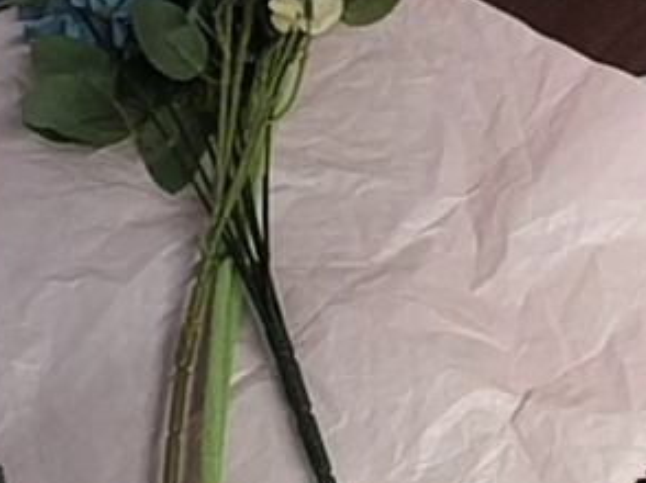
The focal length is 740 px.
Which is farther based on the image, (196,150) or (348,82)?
(348,82)

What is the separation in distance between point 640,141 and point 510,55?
0.097 meters

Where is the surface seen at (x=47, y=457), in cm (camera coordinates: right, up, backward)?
(-10.8, -8.8, -27.3)

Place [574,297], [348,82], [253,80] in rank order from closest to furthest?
[574,297], [253,80], [348,82]

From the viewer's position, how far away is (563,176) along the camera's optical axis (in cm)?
37.3

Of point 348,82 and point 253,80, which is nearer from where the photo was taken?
point 253,80

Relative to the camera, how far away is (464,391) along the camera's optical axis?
30.7 centimetres

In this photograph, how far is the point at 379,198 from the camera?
0.364 metres

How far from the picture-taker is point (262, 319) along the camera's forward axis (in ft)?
1.008

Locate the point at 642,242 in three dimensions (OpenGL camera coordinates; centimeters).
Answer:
(16.4, -0.3, -35.6)

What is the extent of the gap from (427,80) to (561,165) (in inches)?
3.70

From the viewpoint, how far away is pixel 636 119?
1.262ft

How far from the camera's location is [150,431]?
28.7 centimetres

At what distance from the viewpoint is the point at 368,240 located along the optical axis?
13.73 inches

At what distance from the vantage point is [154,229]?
33.8cm

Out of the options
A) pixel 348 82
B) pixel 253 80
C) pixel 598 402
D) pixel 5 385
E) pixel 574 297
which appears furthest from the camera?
pixel 348 82

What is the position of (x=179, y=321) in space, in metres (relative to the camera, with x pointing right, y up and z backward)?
(-0.062, -0.035, -0.315)

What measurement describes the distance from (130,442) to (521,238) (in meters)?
0.205

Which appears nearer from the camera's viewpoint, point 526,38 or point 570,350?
point 570,350

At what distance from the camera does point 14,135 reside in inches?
14.12

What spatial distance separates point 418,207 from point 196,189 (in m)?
0.109

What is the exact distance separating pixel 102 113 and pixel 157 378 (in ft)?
0.436

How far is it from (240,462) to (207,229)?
0.330 ft
